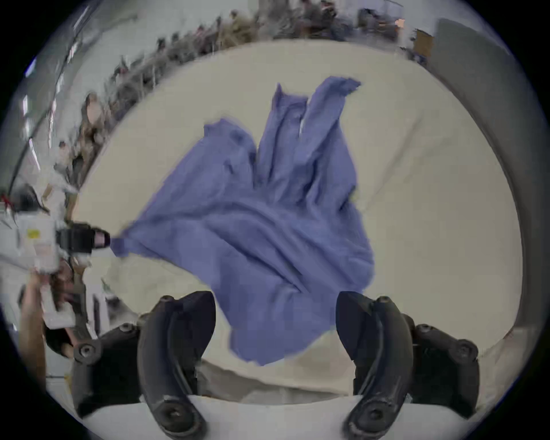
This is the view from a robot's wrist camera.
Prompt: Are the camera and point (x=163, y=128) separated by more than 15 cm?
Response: Yes

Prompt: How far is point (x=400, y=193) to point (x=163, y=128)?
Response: Looks like 62.9 cm.

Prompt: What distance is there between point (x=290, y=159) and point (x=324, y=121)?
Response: They're about 11.4 cm apart.

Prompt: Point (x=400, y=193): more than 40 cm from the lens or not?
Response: No

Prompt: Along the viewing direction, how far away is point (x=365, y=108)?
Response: Close to 26.7 cm.

